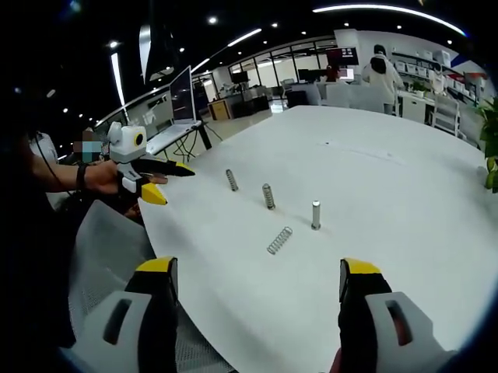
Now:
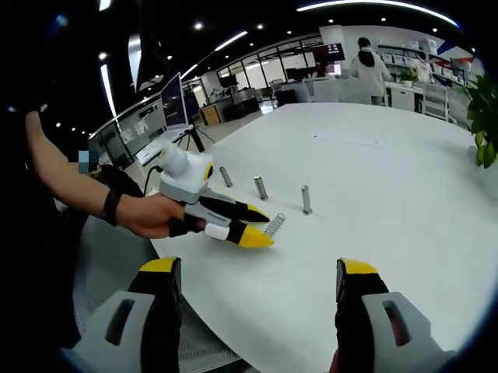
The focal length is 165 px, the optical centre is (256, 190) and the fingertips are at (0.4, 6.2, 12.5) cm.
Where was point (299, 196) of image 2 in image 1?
[308, 209]
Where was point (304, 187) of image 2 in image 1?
[316, 204]
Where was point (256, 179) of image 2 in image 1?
[265, 188]
